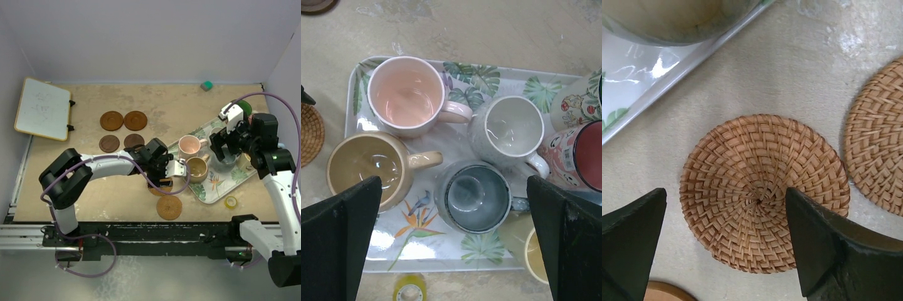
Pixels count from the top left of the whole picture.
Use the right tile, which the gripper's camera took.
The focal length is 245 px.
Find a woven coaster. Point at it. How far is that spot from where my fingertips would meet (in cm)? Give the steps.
Where the fingertips would meet: at (725, 193), depth ≈ 14.8 cm
Woven coaster: at (763, 188), depth ≈ 15.3 cm
Forward = object depth - fingertip depth = 15.3 - 14.8 = 0.5 cm
Right of the fingertips ≈ 2.4 cm
Down from the fingertips ≈ -0.2 cm
Total distance = sqrt(forward^2 + right^2 + down^2) = sqrt(0.5^2 + 2.4^2 + (-0.2)^2) = 2.5 cm
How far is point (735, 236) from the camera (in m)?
0.164
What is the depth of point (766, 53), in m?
0.141
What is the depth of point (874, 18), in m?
0.130
